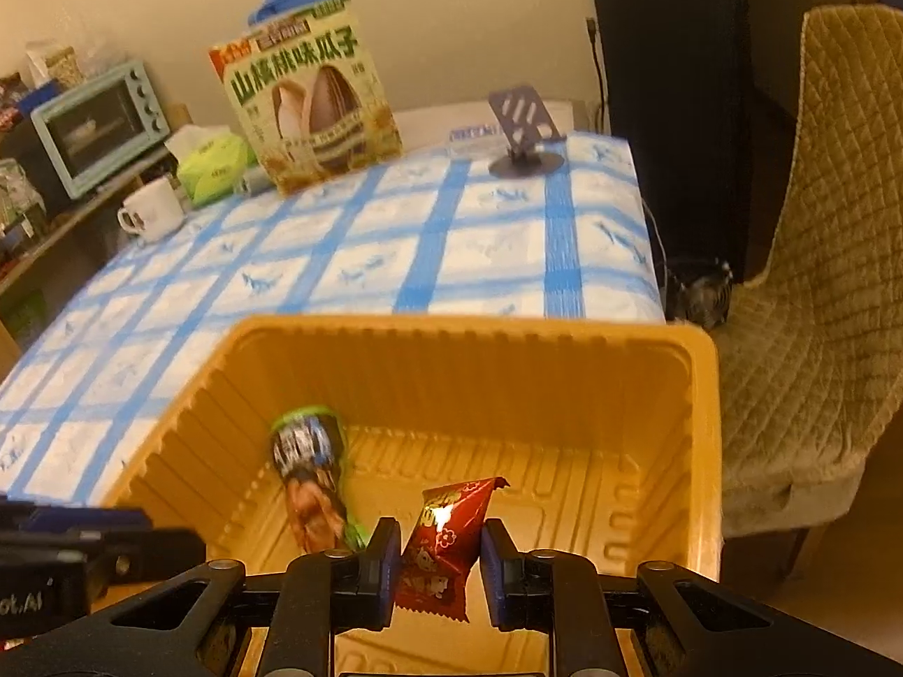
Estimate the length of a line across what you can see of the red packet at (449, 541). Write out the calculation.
Physical size ~ 3.9 cm
Edge pixels: (427, 613), (468, 481)
Size in pixels = sqrt((468 - 427)**2 + (613 - 481)**2) = 138 px
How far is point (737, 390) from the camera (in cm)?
67.1
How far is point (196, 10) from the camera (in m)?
1.046
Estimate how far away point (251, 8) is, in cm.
104.5
